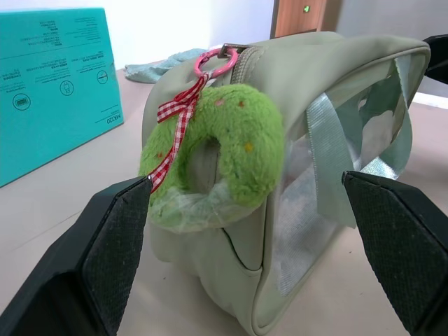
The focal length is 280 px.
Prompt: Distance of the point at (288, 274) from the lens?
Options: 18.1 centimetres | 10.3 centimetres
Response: 18.1 centimetres

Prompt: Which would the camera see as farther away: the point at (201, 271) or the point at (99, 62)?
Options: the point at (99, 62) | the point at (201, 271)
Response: the point at (99, 62)

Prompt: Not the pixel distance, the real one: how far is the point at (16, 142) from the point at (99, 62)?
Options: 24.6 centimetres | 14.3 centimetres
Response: 14.3 centimetres

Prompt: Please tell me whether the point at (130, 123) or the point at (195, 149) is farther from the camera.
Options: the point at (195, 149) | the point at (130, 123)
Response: the point at (130, 123)

